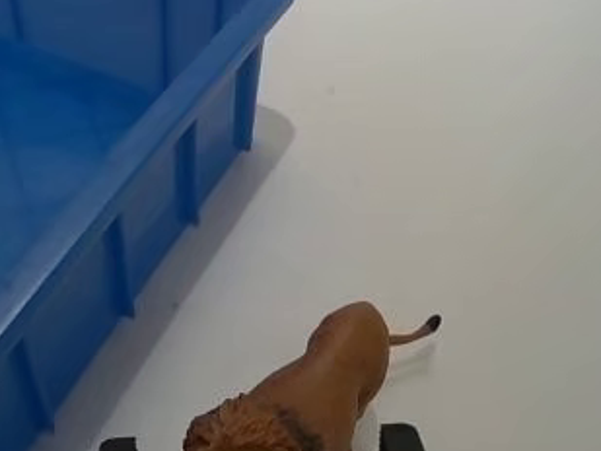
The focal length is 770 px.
<question>Calculate the distance from the spot at (345, 234) to the brown lion doll at (302, 399).</question>
<answer>11.5cm.</answer>
<question>Does the camera see the spot at (483, 146) from a shorter distance than the brown lion doll at (302, 399)? Yes or no?</question>
<answer>No.</answer>
<question>please estimate depth for the spot at (224, 333)</question>
<answer>25.1cm.</answer>
<question>So how far away from us is the spot at (345, 234) in this picture?</question>
<answer>28.8cm.</answer>
<question>Which has the larger depth value, the spot at (185, 150) or the spot at (364, 144)?</question>
<answer>The spot at (364, 144).</answer>
<question>Work out which of the spot at (397, 267) and the spot at (397, 35) is closer to the camera.</question>
<answer>The spot at (397, 267).</answer>
<question>Let me check the distance from the spot at (483, 146) to the spot at (364, 144).</question>
<answer>5.1cm.</answer>
<question>Distance of the spot at (397, 267) relative to the spot at (397, 35)?</question>
<answer>14.9cm.</answer>
